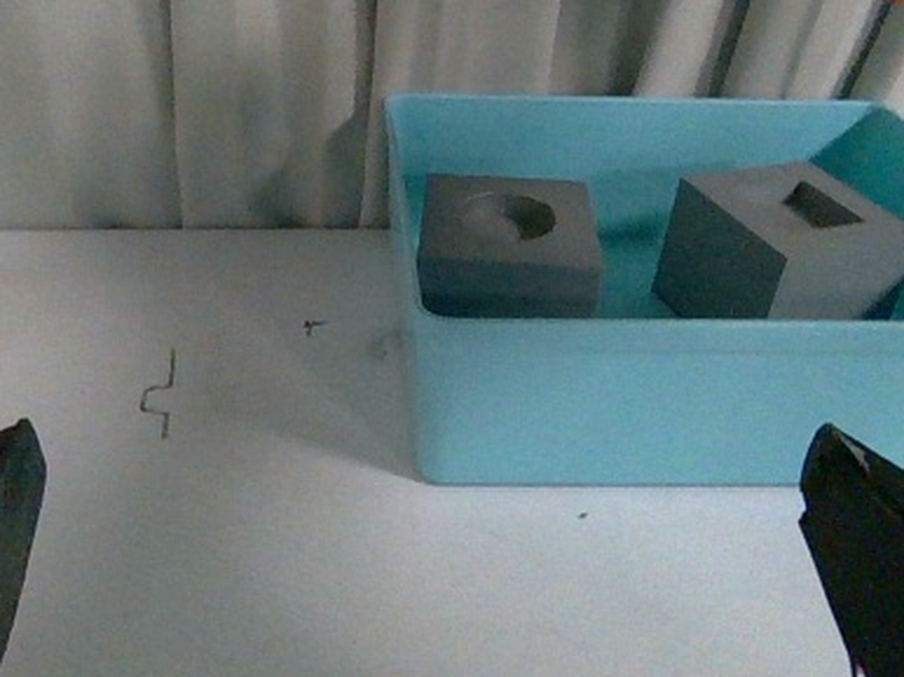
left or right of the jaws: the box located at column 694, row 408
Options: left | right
right

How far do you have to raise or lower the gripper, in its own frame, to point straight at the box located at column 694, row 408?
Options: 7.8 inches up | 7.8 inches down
7.8 inches down

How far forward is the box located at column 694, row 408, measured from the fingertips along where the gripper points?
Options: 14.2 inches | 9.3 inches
9.3 inches

